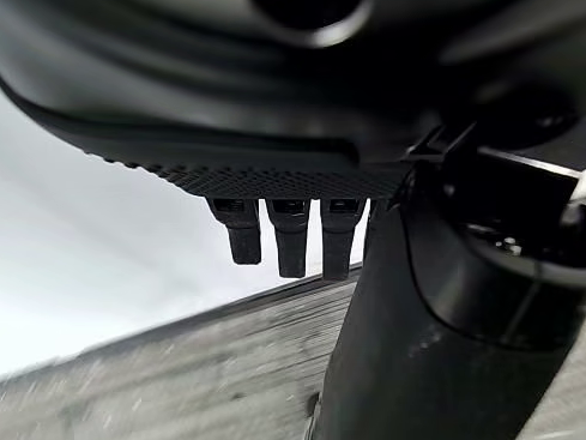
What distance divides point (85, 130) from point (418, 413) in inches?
2.96

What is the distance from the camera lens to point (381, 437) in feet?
0.230

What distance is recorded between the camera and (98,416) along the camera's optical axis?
1.979 ft

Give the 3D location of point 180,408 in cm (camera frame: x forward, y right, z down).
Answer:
(59.6, -18.6, 31.2)

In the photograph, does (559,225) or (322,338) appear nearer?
(559,225)

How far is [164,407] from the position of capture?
0.598 meters

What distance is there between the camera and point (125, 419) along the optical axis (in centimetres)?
59.9

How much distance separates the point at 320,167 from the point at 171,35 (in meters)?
0.032

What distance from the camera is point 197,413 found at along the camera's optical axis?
59.3cm

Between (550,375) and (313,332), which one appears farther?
(313,332)

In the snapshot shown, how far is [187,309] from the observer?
0.560 meters

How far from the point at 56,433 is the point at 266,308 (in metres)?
0.397

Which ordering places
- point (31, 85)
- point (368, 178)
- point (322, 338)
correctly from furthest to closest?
point (322, 338) > point (368, 178) > point (31, 85)

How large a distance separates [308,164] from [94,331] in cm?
57.9

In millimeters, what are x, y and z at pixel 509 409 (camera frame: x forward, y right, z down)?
(57, 37, 32)

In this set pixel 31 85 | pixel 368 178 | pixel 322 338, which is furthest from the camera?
pixel 322 338

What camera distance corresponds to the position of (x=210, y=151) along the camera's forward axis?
6.6 cm

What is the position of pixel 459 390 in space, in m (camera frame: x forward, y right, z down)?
(0.059, 0.029, 0.029)

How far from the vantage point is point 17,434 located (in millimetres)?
608

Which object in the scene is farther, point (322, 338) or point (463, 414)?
point (322, 338)

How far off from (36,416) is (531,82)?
2.625 ft

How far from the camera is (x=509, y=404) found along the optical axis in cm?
5.7

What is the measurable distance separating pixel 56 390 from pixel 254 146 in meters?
0.735
